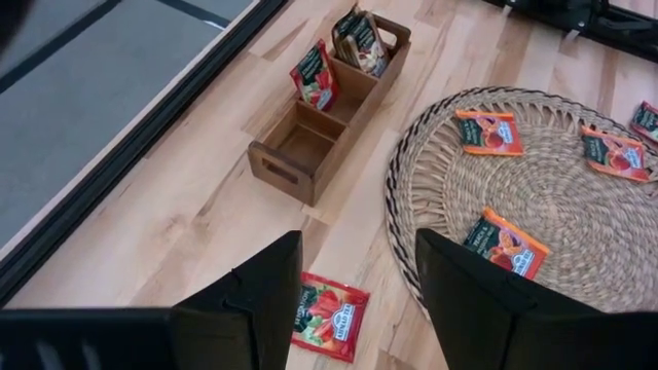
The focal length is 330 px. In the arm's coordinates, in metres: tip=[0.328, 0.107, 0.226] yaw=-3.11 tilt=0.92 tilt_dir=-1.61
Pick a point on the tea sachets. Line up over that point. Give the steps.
Tea sachets: at (329, 316)
Going straight down, the gripper lands at: (321, 342)
Error right in the picture ≈ 0.007 m
Error up in the picture ≈ 0.022 m
Picture right, in the arm's axes = (cos(yaw), sin(yaw)) = (cos(-3.11), sin(-3.11)) = (-1.000, -0.032)
Picture up, in the arm's axes = (-sin(yaw), cos(yaw)) = (0.032, -1.000)
Move = error right × picture right + error up × picture up = 0.007 × (-1.000, -0.032) + 0.022 × (0.032, -1.000) = (-0.006, -0.022) m
New position = tip + move = (0.328, 0.107) + (-0.006, -0.022) = (0.322, 0.085) m
Length of the move = √((-0.006)² + (-0.022)²) = 0.023 m
Lined up before moving (within 0.02 m)? 0.023 ≥ 0.02, so no
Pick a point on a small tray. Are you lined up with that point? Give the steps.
Small tray: at (307, 154)
Going straight down, the gripper lands at: (321, 342)
Error right in the picture ≈ -0.019 m
Error up in the picture ≈ 0.193 m
Picture right, in the arm's axes = (cos(yaw), sin(yaw)) = (cos(-3.11), sin(-3.11)) = (-1.000, -0.032)
Picture up, in the arm's axes = (-sin(yaw), cos(yaw)) = (0.032, -1.000)
Move = error right × picture right + error up × picture up = -0.019 × (-1.000, -0.032) + 0.193 × (0.032, -1.000) = (0.025, -0.192) m
New position = tip + move = (0.328, 0.107) + (0.025, -0.192) = (0.353, -0.085) m
Length of the move = √(0.025² + (-0.192)²) = 0.194 m
Lined up (within 0.02 m)? 0.194 ≥ 0.02, so no
